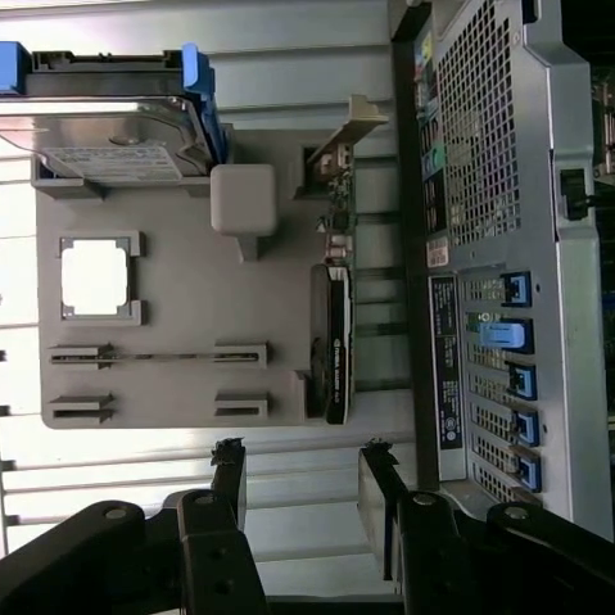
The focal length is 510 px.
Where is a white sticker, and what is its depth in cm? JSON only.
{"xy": [135, 163], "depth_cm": 28.5}
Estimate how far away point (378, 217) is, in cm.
36.0
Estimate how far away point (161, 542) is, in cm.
10.2
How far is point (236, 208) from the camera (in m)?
0.21
